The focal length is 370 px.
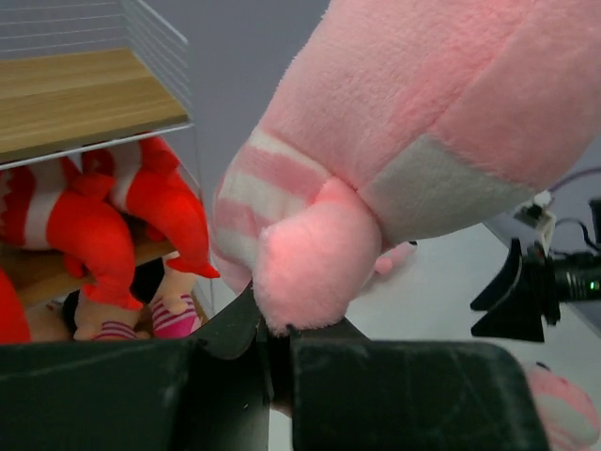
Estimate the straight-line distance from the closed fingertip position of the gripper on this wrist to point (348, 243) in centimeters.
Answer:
6.0

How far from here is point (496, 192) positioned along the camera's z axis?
0.091 meters

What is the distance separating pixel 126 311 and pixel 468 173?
57.9 centimetres

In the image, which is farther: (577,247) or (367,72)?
(577,247)

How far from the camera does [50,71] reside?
37.5 centimetres

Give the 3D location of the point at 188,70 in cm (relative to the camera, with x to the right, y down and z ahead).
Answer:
(-9.8, -13.6, 31.1)

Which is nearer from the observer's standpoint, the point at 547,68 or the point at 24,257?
the point at 547,68

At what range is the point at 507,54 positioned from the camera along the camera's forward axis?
0.254 feet

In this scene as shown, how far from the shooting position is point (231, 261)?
5.24 inches

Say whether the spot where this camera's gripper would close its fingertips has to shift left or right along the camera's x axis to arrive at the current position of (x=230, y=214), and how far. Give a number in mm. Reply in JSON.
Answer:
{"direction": "left", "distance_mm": 19}

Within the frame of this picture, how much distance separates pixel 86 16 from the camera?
405 mm

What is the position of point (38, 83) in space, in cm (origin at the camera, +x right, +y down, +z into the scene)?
(-26.0, -14.5, 35.6)

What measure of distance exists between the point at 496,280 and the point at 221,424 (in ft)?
1.849

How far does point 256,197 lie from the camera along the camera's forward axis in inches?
4.60

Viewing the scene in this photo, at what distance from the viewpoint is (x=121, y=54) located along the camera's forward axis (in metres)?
0.427

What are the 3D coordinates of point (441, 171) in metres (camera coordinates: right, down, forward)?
(0.034, -0.014, 0.089)

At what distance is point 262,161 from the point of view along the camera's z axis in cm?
11.5

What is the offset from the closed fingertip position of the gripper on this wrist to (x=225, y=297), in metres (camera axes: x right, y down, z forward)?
(-0.140, 0.109, 0.543)

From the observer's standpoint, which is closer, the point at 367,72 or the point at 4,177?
the point at 367,72

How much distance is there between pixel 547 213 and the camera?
0.437 meters

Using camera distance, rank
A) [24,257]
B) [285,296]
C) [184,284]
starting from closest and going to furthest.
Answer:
1. [285,296]
2. [24,257]
3. [184,284]

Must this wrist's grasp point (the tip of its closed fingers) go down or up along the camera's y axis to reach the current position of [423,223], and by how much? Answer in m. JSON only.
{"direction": "up", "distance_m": 0.018}

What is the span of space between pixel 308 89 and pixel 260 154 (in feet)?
0.082

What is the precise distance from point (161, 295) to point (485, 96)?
0.548 m

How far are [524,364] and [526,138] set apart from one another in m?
0.722

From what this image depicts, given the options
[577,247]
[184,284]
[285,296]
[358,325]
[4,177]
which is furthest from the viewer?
[577,247]
